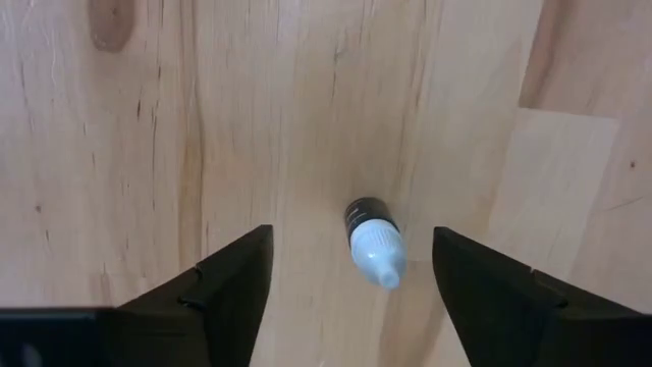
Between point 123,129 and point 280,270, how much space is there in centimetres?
8.4

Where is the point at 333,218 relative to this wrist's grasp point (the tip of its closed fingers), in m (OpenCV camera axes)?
(-0.008, -0.006, 0.028)

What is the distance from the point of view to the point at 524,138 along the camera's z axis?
13.1 centimetres

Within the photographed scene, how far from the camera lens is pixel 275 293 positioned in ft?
0.478

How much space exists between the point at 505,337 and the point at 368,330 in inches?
3.56

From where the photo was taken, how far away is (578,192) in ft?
0.449

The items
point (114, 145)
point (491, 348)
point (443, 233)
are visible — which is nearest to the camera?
point (491, 348)

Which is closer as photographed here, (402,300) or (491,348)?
(491,348)

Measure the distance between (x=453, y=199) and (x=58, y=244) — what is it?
167 mm

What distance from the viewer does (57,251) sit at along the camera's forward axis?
0.453ft

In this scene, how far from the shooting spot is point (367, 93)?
125 millimetres

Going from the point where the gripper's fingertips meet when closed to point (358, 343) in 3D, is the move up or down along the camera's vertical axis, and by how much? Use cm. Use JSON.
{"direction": "down", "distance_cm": 5.4}

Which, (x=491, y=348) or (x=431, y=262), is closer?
(x=491, y=348)

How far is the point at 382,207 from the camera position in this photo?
0.439ft

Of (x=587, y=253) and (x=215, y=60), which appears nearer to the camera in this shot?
(x=215, y=60)

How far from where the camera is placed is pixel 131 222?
13.6 centimetres

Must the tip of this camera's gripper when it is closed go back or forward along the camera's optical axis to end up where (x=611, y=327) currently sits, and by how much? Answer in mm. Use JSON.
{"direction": "back", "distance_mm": 61}

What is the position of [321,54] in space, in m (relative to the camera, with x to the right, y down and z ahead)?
(-0.003, -0.048, 0.121)

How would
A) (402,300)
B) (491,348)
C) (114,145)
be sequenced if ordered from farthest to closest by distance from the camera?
(402,300) → (114,145) → (491,348)

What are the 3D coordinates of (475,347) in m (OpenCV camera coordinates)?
(0.037, 0.041, 0.083)

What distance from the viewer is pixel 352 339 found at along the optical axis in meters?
0.153

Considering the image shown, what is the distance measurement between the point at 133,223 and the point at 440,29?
14.3 cm

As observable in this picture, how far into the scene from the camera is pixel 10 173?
0.129 m

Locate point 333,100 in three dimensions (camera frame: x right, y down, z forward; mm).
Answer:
(2, -32, 125)

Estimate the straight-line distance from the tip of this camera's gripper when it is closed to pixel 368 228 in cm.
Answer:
0.6

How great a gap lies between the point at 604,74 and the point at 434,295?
111 mm

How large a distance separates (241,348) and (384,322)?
0.090 m
